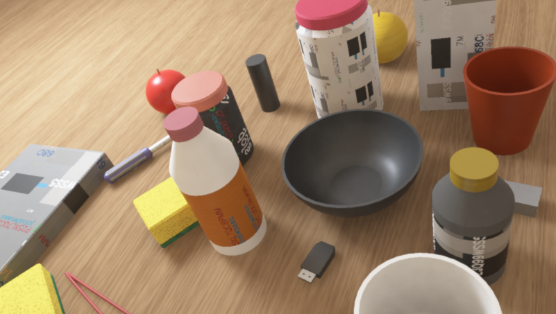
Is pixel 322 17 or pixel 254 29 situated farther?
pixel 254 29

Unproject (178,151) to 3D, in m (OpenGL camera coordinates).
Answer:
(-0.083, 0.005, -0.371)

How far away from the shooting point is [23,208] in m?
0.543

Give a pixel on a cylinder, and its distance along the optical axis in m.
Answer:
(263, 82), 0.569 m

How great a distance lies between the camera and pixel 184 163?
1.218 feet

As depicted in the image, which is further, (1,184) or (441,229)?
(1,184)

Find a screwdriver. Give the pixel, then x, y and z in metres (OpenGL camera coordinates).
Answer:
(134, 161), at (-0.185, -0.006, -0.577)

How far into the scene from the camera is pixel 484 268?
1.113 ft

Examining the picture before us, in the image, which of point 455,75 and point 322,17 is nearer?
point 322,17

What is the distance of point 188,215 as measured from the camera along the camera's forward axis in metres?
0.469

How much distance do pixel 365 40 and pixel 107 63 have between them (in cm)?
56.7

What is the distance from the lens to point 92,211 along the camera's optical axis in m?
0.548

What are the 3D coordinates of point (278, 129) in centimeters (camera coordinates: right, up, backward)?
(0.0, 3.4, -57.0)

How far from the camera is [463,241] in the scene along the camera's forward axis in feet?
1.054

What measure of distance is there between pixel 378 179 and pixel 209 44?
0.460 metres

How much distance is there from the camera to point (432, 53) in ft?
1.544

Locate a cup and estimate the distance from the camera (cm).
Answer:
[507, 112], 40.2 cm

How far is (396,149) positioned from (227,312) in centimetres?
23.2

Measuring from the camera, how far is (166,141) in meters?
0.597

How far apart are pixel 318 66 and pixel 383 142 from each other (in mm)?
105
